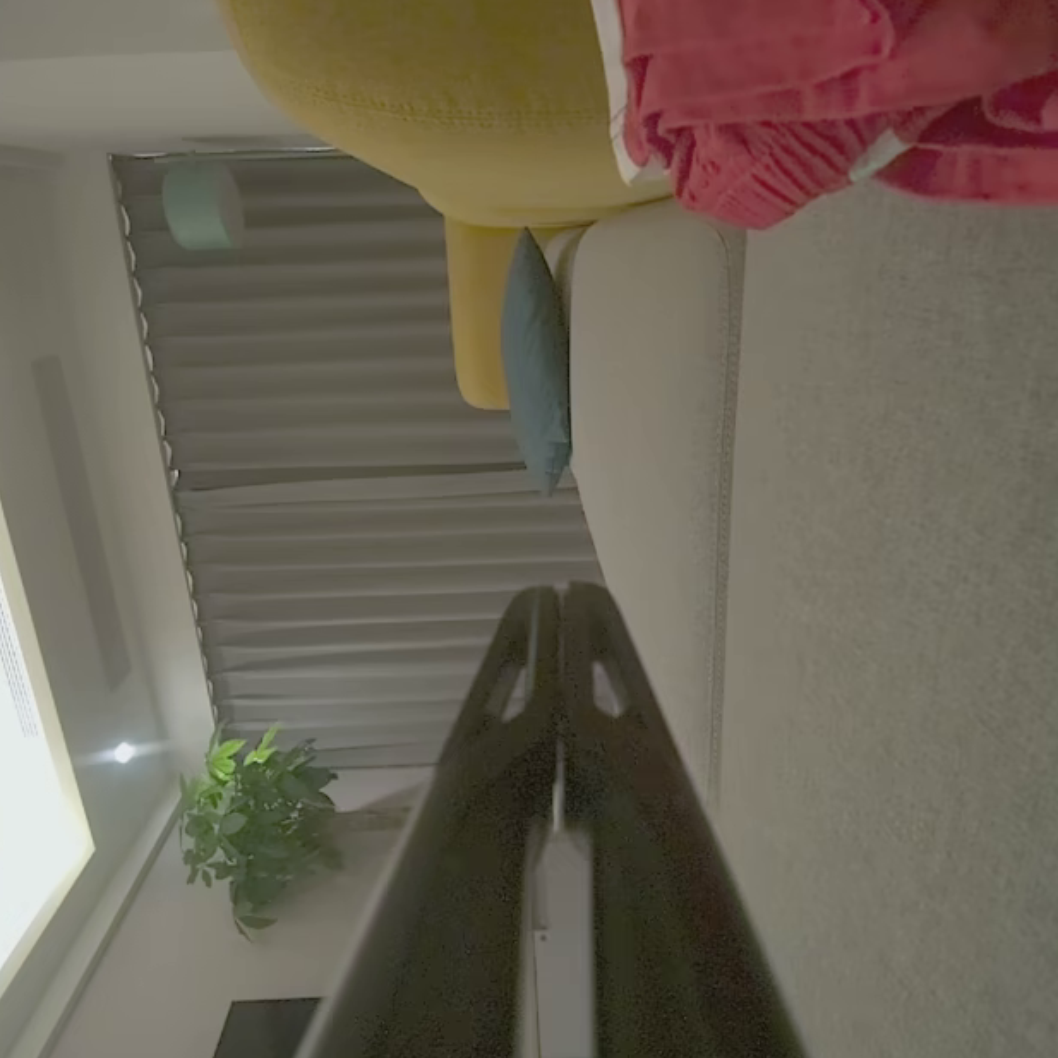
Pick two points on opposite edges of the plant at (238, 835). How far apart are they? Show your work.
Real span ≈ 70.3 cm
Edge pixels: (191, 877), (318, 766)
Span in pixels = sqrt((318 - 191)^2 + (877 - 766)^2) = 169 px
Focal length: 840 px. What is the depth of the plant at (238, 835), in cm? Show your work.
Depth = focal length * real span / span in pixels = 840 * 70.3 / 169 = 349.4 cm
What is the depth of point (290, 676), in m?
4.305
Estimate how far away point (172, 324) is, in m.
3.728
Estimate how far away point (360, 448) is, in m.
3.959
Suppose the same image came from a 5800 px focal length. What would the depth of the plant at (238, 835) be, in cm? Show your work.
Depth = focal length * real span / span in pixels = 5800 * 70.3 / 169 = 2412.7 cm
